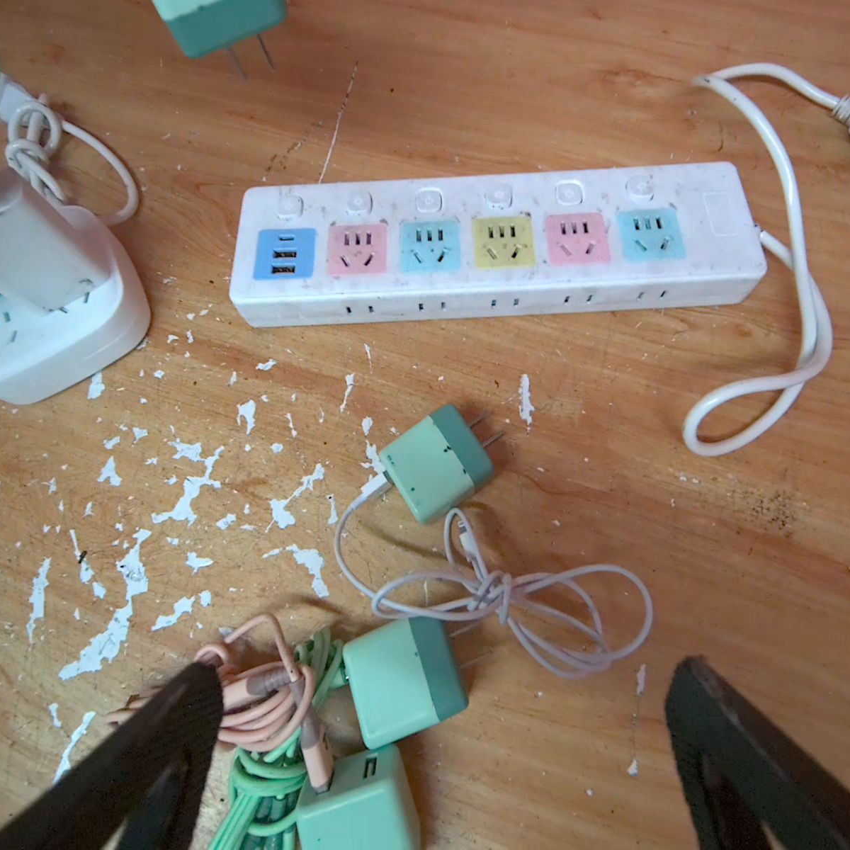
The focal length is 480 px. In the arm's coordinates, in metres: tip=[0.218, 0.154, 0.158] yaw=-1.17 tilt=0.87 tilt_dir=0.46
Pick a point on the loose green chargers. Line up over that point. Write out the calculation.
Loose green chargers: pixel (406, 691)
Going straight down, the gripper lands at: (461, 650)
Gap right in the picture ~ -0.023 m
Gap up in the picture ~ -0.014 m
Picture right, in the arm's axes = (cos(yaw), sin(yaw)) = (cos(-1.17), sin(-1.17)) = (0.390, -0.921)
Picture up, in the arm's axes = (-sin(yaw), cos(yaw)) = (0.921, 0.390)
Move = gap right * picture right + gap up * picture up = -0.023 * (0.390, -0.921) + (-0.014) * (0.921, 0.390) = (-0.022, 0.016) m
Target = tip + move = (0.218, 0.154) + (-0.022, 0.016) = (0.196, 0.170) m
Length of the move = sqrt((-0.022)**2 + 0.016**2) = 0.027 m
Already lined up (within 0.02 m)? 0.027 >= 0.02, so no
